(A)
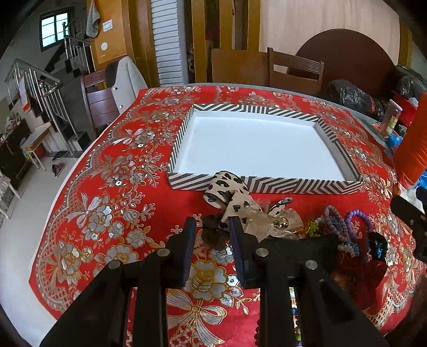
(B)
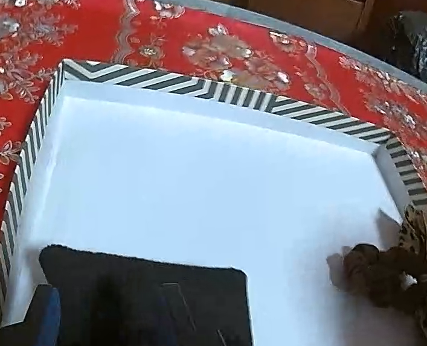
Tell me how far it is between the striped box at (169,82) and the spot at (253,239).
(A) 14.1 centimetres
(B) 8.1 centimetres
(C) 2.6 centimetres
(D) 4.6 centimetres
A
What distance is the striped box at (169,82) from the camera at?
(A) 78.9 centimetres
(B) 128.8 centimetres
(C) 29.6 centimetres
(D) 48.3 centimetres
C
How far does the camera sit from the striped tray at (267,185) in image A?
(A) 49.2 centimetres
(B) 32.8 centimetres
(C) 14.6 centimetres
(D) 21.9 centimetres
D
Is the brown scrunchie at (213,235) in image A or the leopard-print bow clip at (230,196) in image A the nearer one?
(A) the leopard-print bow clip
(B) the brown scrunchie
A
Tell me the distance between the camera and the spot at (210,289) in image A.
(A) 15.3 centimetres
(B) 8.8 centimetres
A
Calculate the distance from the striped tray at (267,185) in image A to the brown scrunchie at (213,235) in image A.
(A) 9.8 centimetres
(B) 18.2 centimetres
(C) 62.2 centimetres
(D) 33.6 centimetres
A
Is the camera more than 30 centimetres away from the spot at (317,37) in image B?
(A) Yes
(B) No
A
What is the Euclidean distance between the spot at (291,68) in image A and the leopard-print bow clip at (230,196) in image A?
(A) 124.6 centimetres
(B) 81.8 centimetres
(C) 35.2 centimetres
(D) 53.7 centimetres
A
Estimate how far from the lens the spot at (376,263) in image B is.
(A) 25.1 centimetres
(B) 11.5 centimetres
A
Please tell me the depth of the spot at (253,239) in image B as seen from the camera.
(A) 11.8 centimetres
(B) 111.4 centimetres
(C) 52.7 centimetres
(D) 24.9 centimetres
D
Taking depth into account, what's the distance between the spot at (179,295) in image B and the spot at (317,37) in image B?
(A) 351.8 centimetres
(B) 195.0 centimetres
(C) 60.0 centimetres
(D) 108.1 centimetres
C
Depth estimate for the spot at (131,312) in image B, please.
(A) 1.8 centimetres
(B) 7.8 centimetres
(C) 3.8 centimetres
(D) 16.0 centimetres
D
